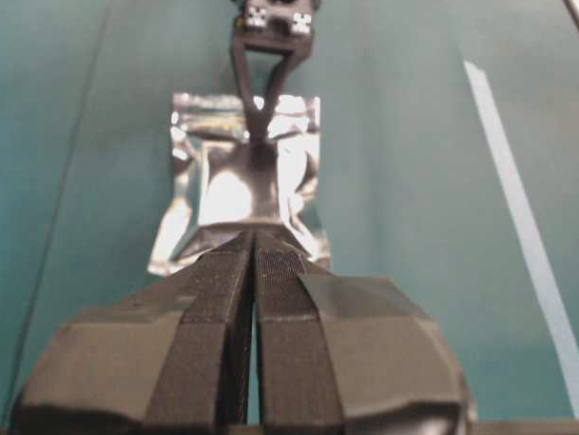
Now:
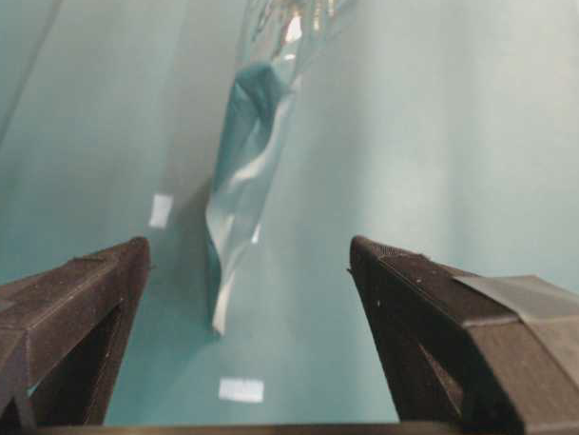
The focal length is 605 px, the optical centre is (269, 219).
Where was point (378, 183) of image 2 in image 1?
[320, 191]
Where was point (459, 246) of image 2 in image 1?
[375, 223]
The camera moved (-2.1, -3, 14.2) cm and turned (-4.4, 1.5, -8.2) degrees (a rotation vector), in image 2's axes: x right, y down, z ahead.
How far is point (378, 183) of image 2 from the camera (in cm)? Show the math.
In image 1: (320, 191)
Lens distortion: small
Corrected for the turn = (320, 191) rotated by (4.4, -1.5, 8.2) degrees = (311, 151)
Shift in x = 311 - 378 = -67 px
Pixels from centre = 311 - 269 = 42 px
Depth = (focal length * move right - pixels from centre * move ahead) / shift = (605 * (-2.1) - 42 * 14.2) / (-67) = (-1270.5 - 596.4) / (-67) = -1866.9 / (-67) = 27.9 cm
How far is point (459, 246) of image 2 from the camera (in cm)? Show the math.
In image 1: (375, 223)
Lens distortion: small
Corrected for the turn = (375, 223) rotated by (4.4, -1.5, 8.2) degrees = (361, 191)
Shift in x = 361 - 459 = -98 px
Pixels from centre = 361 - 269 = 92 px
Depth = (focal length * move right - pixels from centre * move ahead) / shift = (605 * (-2.1) - 92 * 14.2) / (-98) = (-1270.5 - 1306.4) / (-98) = -2576.9 / (-98) = 26.3 cm
